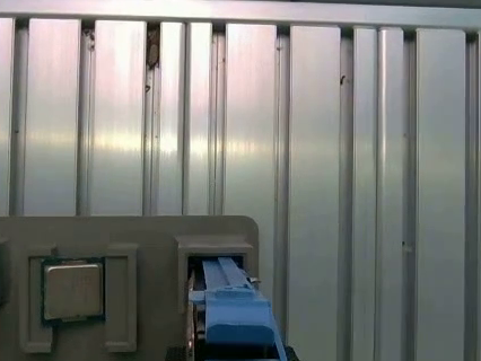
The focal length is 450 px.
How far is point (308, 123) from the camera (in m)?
0.28
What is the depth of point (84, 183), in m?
0.27
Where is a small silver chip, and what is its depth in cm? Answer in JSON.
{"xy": [72, 282], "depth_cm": 25.1}
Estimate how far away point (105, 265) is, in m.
0.25
